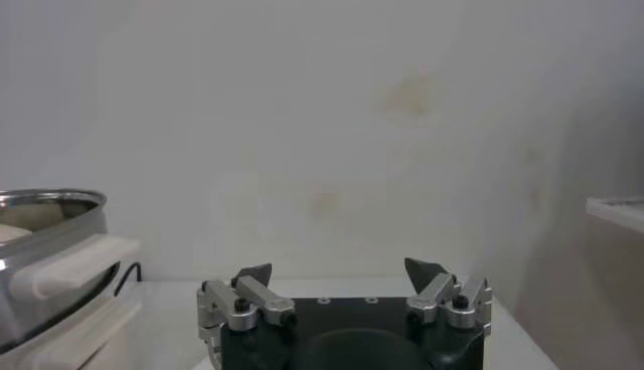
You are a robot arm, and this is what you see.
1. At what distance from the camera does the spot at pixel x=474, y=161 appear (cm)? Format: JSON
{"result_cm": 56.8}
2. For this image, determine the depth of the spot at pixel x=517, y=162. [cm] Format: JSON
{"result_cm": 56.8}
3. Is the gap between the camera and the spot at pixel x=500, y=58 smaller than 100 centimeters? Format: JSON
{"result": true}
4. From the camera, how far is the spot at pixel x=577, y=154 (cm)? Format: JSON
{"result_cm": 56.5}
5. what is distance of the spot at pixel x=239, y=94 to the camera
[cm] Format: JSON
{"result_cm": 54.4}
